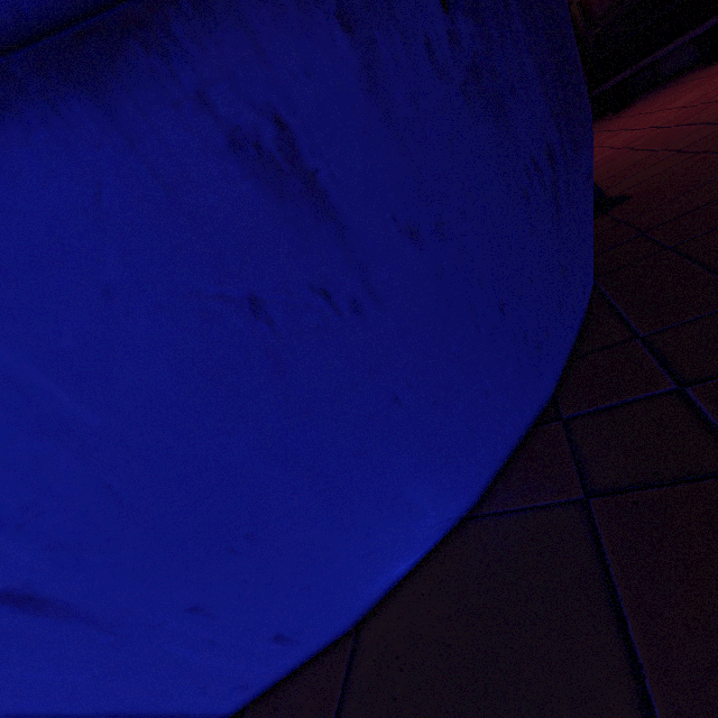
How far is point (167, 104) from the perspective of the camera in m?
0.64

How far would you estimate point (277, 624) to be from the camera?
1104 mm

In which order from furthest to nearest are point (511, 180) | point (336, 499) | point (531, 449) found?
point (531, 449), point (511, 180), point (336, 499)

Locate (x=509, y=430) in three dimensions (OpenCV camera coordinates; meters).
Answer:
(0.61, 0.29, 1.46)

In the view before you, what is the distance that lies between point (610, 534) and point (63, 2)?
179 cm

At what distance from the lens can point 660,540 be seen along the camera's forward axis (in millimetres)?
1054

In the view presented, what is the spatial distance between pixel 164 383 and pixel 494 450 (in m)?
1.19

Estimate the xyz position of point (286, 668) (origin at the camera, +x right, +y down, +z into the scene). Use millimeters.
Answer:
(-263, 1125, 1307)

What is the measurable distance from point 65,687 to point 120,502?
62 centimetres

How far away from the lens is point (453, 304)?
1039mm

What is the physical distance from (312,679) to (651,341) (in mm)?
2051

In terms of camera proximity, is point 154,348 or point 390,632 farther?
point 390,632

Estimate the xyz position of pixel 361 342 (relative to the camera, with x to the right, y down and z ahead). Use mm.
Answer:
(7, -40, 887)

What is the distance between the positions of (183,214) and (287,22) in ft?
1.43

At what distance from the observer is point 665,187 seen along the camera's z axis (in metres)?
3.12

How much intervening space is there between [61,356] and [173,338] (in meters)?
0.19

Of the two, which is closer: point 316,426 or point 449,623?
point 316,426

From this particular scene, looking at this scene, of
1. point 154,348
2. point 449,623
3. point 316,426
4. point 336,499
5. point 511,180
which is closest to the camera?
point 154,348

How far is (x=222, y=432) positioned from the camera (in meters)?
0.79

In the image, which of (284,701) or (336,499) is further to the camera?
(284,701)

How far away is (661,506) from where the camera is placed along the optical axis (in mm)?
1124

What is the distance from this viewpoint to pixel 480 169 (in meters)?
1.03

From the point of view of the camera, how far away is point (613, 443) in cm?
140
